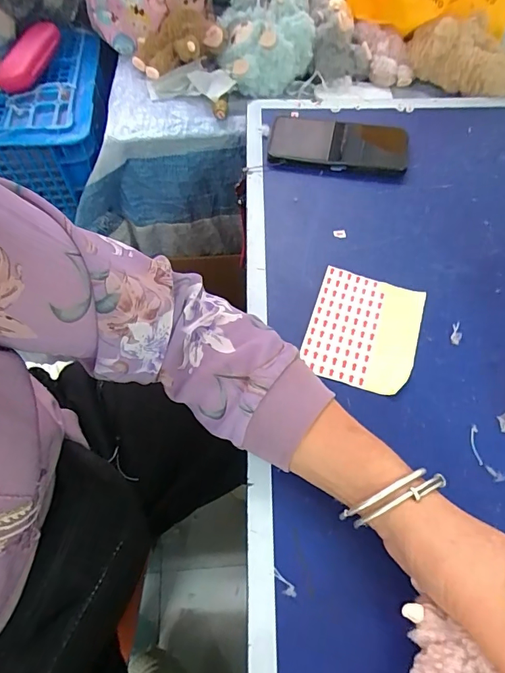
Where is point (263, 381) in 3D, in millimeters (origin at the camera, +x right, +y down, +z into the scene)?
(8, 32, 311)

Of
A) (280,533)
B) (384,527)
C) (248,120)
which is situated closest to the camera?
(384,527)

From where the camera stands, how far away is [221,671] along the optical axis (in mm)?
700

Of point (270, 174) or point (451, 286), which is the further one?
point (270, 174)

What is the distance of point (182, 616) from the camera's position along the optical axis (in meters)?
0.75

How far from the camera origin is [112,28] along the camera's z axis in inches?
25.34

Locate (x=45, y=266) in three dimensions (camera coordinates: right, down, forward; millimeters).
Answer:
(-121, -41, 257)

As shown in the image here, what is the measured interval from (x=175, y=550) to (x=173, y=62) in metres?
0.80

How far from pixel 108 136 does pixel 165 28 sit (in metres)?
0.17

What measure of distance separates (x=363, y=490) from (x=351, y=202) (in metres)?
0.33

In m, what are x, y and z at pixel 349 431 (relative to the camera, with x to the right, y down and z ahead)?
(0.068, 0.066, 0.300)

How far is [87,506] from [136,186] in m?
0.47

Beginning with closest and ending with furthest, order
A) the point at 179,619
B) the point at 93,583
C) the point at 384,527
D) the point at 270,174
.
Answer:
the point at 384,527 → the point at 93,583 → the point at 270,174 → the point at 179,619

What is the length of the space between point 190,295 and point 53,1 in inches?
24.25

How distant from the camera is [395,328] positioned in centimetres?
69.4

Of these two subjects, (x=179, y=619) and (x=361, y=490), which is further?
(x=179, y=619)

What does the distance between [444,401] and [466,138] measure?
1.202ft

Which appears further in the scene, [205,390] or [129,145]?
[129,145]

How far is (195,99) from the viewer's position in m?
0.61

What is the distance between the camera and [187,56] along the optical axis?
60.5cm

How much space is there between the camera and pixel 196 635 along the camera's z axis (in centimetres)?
73.3

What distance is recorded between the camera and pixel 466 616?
231 mm

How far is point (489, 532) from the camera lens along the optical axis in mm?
258
